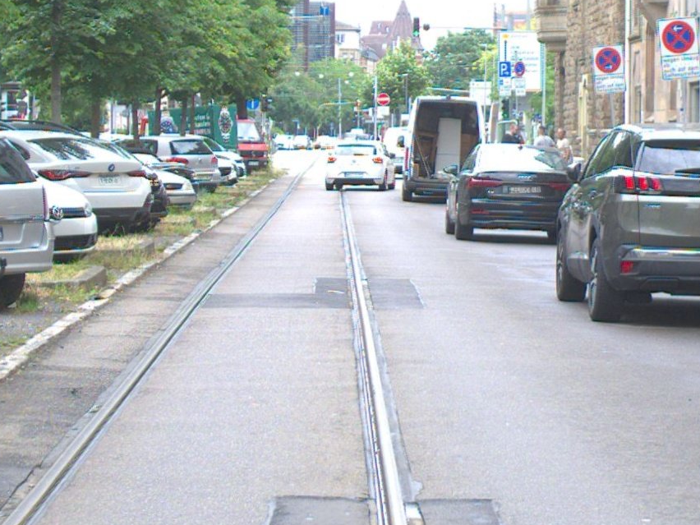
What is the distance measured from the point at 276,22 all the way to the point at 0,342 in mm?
52061

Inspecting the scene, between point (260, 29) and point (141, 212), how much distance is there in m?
26.1

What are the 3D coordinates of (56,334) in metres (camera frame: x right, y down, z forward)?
(-2.04, 0.50, 19.55)

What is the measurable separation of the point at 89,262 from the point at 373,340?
24.1ft

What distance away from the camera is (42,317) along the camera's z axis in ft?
69.1

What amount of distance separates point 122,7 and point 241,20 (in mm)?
17652

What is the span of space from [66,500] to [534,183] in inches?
1172

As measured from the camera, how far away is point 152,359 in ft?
60.0

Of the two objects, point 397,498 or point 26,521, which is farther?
point 397,498

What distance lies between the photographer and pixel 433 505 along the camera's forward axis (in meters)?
11.5

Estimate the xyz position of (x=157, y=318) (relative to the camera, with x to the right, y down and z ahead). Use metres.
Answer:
(-1.51, 0.43, 22.03)

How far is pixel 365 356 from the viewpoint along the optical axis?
18.5m

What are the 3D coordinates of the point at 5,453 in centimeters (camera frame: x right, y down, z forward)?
(-158, 87, 1296)

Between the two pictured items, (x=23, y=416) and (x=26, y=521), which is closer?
(x=26, y=521)

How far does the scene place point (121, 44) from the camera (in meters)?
51.2

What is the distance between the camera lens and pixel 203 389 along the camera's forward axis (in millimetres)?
16181

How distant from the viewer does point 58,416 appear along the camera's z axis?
48.5ft

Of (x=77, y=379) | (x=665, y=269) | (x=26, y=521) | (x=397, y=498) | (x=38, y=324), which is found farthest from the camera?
(x=665, y=269)

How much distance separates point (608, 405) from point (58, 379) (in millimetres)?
3326

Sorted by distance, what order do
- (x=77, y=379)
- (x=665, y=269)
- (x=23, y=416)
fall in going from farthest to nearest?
(x=665, y=269), (x=77, y=379), (x=23, y=416)

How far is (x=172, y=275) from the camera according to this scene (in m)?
28.2

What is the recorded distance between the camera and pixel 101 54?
51.0 metres

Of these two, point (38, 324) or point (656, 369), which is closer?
point (656, 369)
